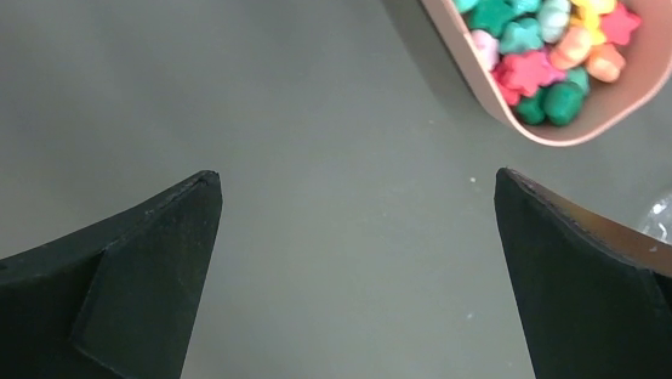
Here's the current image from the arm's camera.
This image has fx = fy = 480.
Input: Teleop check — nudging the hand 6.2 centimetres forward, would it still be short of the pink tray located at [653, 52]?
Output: yes
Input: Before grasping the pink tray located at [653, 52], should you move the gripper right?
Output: yes
